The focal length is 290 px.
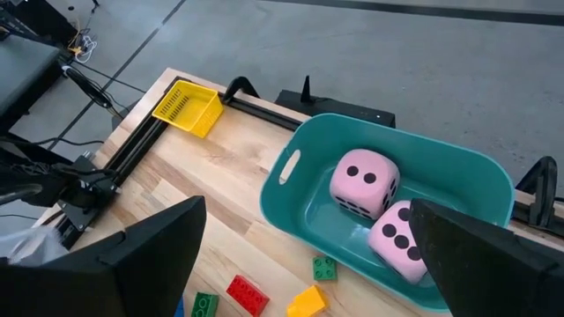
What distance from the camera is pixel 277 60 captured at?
6.725 feet

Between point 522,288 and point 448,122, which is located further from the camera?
point 448,122

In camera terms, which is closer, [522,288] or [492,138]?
[522,288]

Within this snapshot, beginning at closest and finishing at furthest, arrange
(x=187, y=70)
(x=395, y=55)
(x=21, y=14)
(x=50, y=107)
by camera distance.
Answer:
(x=395, y=55) < (x=187, y=70) < (x=50, y=107) < (x=21, y=14)

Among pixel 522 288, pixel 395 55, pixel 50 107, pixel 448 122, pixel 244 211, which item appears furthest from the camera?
pixel 50 107

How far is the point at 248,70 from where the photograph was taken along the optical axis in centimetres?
210.3

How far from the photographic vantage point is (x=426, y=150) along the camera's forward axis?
37.6cm

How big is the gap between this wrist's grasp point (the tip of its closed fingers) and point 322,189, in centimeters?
40.2

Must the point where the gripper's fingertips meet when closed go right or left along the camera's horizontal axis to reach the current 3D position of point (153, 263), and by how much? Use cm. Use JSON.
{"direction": "left", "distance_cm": 4.3}

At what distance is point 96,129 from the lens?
2282 millimetres

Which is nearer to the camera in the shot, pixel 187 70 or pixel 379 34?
pixel 379 34

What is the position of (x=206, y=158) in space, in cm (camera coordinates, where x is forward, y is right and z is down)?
(64.4, -17.0, -0.4)

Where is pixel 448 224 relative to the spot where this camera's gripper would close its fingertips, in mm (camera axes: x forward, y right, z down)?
(-24, 39, 1)

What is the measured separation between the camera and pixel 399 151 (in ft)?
1.347

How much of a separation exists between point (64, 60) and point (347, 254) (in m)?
1.110

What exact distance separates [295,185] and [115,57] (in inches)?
125.54

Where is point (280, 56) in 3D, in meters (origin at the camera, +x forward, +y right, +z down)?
(2.060, -0.010, -0.742)

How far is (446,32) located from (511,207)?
1.745 m

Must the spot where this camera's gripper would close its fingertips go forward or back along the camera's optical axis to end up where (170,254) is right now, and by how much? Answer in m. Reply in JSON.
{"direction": "back", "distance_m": 0.029}

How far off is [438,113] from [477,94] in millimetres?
206

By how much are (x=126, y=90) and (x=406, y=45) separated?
7.528ft

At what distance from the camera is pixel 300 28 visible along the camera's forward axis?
2138 millimetres

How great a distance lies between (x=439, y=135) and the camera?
54.78 inches

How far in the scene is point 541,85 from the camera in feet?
4.369

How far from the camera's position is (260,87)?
1.974 m

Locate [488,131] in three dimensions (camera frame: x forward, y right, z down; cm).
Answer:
(131.9, 96.1, -13.0)

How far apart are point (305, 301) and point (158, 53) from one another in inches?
111.55
